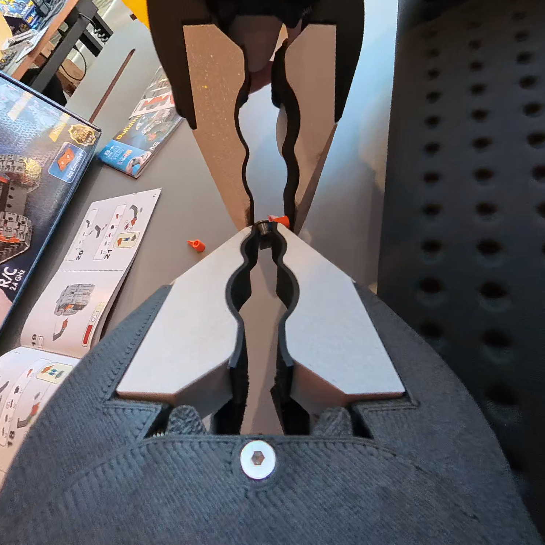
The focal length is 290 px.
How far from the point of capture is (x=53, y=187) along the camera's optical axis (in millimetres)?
351

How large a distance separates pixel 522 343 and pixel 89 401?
152mm

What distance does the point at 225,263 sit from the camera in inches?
4.15

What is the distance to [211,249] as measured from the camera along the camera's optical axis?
250mm

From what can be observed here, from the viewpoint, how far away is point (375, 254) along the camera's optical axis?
18.6 centimetres

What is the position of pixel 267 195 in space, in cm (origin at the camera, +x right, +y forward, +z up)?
(-0.5, 24.6, 6.6)

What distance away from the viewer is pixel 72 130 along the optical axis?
1.226 feet

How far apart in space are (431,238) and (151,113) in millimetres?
417

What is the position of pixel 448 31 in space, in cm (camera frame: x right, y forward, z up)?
(12.5, 20.1, 17.2)

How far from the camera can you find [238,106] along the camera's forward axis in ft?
0.430

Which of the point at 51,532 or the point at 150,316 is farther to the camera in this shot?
the point at 150,316

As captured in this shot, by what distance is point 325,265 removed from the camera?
0.104m

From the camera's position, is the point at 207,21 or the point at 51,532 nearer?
the point at 51,532

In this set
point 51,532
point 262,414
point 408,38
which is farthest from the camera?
point 408,38

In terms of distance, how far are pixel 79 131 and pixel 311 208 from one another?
359 mm

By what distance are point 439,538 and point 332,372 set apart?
0.031 metres

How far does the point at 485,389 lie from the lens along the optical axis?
0.401 feet
